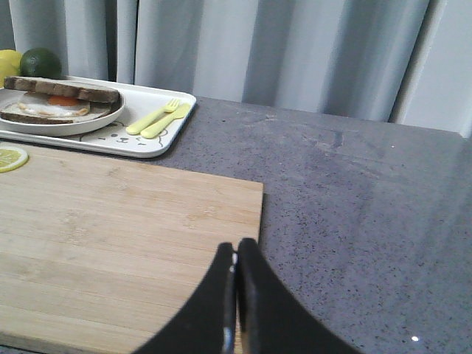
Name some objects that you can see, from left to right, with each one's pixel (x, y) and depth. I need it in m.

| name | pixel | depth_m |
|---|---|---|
| sandwich | [44, 100] | 0.533 |
| white plate | [67, 127] | 0.492 |
| wooden cutting board | [97, 254] | 0.305 |
| white tray | [112, 139] | 0.523 |
| yellow knife | [152, 131] | 0.542 |
| yellow fork | [171, 106] | 0.644 |

